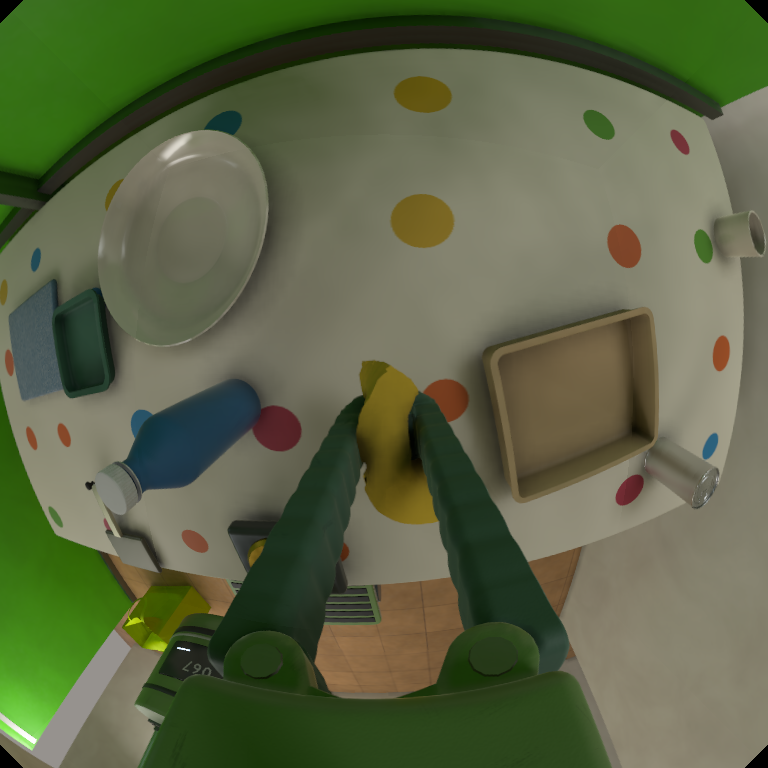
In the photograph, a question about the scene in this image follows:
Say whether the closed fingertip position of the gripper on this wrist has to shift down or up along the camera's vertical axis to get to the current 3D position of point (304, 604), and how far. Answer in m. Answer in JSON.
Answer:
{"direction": "down", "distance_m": 0.033}

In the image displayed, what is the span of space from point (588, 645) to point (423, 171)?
226.4cm

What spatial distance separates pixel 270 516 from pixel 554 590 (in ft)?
6.488

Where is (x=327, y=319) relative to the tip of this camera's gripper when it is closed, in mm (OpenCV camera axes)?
(-66, -98, 108)

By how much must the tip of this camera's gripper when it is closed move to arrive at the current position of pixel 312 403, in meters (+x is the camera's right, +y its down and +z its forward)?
(-0.087, -0.005, 0.130)

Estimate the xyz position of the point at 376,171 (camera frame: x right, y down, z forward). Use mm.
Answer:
(-8, -238, 300)

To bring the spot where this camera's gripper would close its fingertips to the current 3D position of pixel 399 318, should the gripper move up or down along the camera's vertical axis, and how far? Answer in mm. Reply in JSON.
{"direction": "up", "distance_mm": 98}

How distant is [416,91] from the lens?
0.890 feet

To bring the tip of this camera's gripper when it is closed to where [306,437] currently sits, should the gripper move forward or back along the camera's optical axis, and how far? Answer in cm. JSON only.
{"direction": "forward", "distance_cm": 14.0}

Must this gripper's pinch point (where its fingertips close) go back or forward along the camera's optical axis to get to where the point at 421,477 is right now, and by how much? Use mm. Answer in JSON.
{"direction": "back", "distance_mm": 39}

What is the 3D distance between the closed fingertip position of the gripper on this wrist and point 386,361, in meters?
0.128

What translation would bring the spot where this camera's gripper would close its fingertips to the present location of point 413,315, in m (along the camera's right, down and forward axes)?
(0.028, -0.101, 0.105)

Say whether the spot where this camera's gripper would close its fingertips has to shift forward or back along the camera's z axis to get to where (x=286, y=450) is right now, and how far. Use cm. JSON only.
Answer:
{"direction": "forward", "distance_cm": 14.5}

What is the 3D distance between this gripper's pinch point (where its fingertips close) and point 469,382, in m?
0.155

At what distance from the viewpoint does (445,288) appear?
1.081 ft

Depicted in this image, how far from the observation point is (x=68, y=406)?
0.379 metres

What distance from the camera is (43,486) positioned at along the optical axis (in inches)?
17.17

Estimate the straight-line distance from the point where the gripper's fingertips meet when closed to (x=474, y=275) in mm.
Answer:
198

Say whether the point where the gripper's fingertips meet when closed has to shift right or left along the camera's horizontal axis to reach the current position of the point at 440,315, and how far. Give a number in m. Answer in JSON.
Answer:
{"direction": "right", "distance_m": 0.057}

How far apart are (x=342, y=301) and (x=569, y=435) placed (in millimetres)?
326
